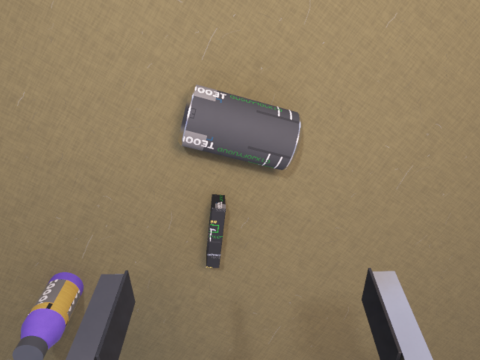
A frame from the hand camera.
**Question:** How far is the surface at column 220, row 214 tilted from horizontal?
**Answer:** 0°

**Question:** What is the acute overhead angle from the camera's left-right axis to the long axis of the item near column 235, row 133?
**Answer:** 15°

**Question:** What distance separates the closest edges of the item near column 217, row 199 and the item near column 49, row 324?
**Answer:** 16.7 centimeters

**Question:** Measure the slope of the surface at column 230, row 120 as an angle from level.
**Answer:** 23°

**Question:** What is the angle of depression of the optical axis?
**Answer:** 68°

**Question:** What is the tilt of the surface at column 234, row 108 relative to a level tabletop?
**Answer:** 47°

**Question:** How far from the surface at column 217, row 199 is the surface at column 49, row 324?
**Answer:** 22.9 centimeters

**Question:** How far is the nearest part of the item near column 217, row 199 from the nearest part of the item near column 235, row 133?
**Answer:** 6.0 centimeters

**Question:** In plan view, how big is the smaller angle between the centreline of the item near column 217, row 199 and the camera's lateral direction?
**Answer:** 83°

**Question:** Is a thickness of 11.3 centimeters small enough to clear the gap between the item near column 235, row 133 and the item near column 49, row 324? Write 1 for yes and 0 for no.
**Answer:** 1

